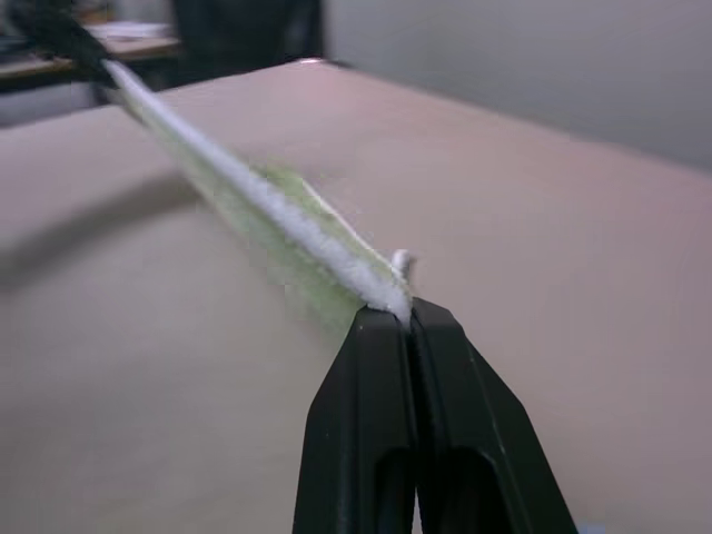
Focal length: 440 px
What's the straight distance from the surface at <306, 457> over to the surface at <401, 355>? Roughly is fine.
About 22 millimeters apart.
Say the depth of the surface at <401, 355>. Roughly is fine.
I'd estimate 71 millimeters.
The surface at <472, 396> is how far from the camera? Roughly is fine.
64 millimeters.
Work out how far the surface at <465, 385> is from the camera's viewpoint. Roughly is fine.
I'd estimate 66 millimeters.
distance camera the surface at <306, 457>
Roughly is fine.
60 millimeters from the camera.
